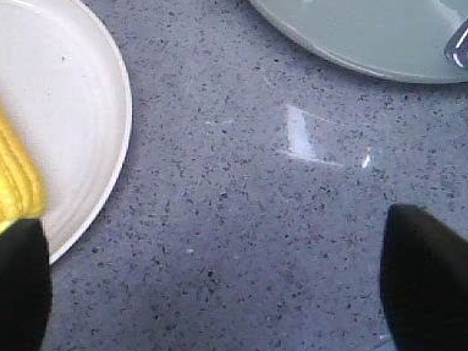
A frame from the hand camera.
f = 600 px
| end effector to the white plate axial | 23 centimetres |
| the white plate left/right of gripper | left |
